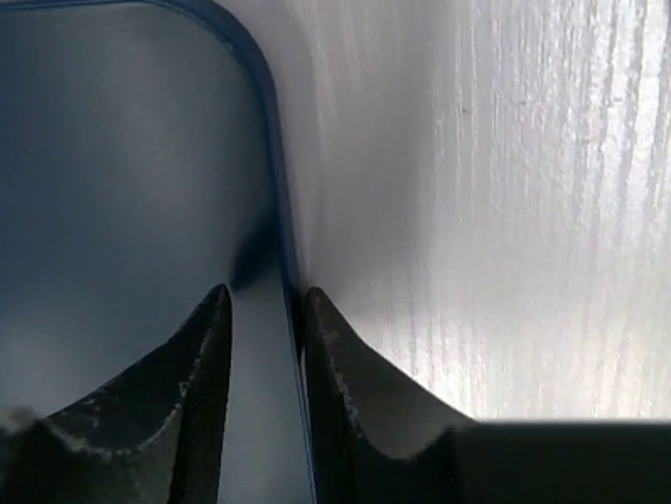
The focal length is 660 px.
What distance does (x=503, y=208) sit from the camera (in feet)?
0.43

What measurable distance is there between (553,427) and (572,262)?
10.6 centimetres

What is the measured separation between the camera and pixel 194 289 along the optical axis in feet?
0.51

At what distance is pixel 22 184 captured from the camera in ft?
0.48

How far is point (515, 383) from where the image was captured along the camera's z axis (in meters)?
0.15

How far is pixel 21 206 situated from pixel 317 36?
0.271 feet

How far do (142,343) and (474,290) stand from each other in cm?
8.4

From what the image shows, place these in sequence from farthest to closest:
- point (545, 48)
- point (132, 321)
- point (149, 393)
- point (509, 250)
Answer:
point (132, 321) → point (509, 250) → point (545, 48) → point (149, 393)

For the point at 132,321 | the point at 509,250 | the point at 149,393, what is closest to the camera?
the point at 149,393

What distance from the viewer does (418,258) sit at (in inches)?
5.54

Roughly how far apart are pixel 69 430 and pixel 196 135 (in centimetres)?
7.6

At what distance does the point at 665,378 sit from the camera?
148 mm

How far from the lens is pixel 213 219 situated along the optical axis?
0.469ft

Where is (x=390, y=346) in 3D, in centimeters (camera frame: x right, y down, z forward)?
(1.2, 2.2, 15.5)

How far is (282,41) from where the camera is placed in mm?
119

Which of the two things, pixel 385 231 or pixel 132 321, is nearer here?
pixel 385 231

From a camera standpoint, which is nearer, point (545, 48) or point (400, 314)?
point (545, 48)

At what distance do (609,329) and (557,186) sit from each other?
36 millimetres

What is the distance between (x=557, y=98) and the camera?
118mm

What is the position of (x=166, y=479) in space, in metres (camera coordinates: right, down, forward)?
(-0.013, 0.018, 0.052)

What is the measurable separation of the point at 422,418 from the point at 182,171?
3.15 inches

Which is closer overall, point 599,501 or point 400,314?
point 599,501

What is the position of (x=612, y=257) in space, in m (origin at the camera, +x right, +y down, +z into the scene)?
(0.054, 0.001, 0.134)
